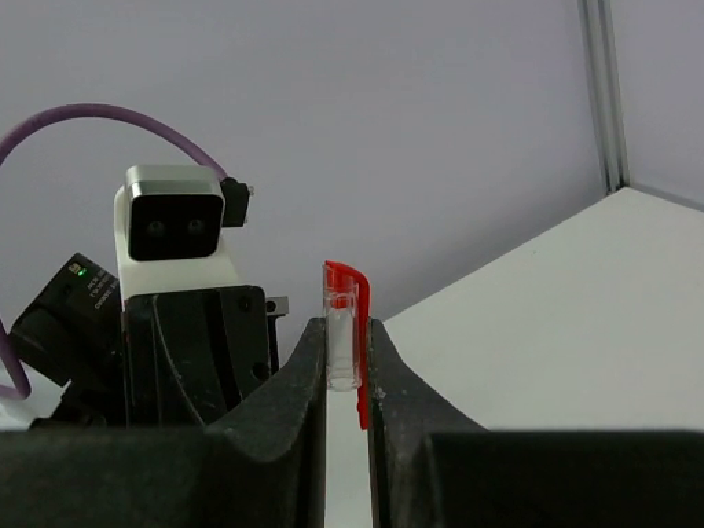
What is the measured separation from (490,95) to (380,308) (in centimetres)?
34.8

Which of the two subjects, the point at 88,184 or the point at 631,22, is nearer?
the point at 88,184

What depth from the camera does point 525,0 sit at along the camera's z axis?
0.710 meters

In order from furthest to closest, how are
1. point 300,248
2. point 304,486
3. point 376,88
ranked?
point 300,248 → point 376,88 → point 304,486

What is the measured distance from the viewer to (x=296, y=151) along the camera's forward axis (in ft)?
2.251

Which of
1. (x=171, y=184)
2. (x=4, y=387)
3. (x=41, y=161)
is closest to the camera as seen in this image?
(x=171, y=184)

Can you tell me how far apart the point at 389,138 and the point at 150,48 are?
312 millimetres

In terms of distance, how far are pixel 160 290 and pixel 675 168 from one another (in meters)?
0.767

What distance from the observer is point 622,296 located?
638 mm

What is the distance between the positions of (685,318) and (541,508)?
0.650m

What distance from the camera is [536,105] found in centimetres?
78.0

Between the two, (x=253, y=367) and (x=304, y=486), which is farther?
(x=253, y=367)

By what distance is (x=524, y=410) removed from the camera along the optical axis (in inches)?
21.75

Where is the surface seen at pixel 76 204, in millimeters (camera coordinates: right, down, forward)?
(-318, -69, 618)

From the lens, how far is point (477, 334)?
0.672 metres

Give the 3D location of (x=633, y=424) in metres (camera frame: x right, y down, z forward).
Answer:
(0.262, 0.149, 0.496)

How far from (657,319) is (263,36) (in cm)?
54.9

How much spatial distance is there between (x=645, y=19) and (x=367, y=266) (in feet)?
1.612

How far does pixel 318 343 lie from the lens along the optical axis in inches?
4.83

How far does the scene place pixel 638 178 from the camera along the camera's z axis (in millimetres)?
838

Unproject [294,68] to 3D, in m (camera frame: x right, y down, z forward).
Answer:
(-0.069, -0.236, 0.645)

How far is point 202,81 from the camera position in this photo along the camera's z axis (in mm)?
615

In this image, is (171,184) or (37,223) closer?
(171,184)
